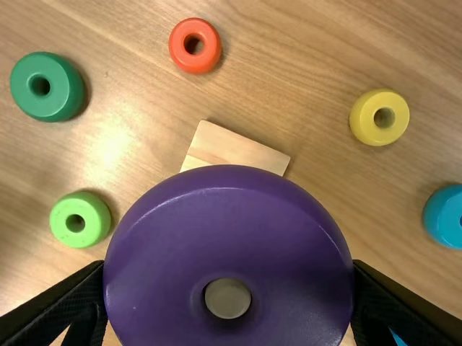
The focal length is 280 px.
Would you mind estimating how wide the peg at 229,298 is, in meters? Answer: About 0.013 m
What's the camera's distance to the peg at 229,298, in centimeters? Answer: About 7.8 cm
